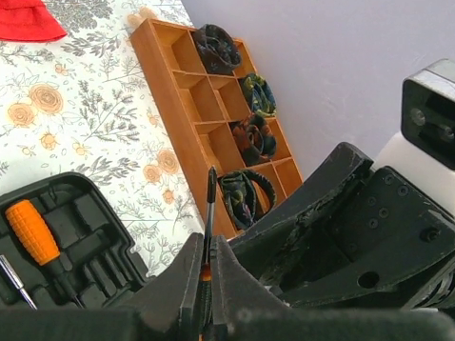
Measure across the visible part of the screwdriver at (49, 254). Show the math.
True size ≈ 2.2 cm
Opposite edges: (37, 263), (58, 249)
Size in the image = √((58 - 37)² + (263 - 249)²) = 25 px
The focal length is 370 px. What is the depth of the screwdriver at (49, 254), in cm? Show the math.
Depth = focal length × true size / size in the image = 370 × 2.2 / 25 = 32.6 cm
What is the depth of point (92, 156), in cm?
45.2
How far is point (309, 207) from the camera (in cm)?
20.2
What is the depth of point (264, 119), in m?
0.64
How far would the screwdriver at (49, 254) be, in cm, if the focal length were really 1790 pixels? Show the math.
Depth = focal length × true size / size in the image = 1790 × 2.2 / 25 = 157.5 cm
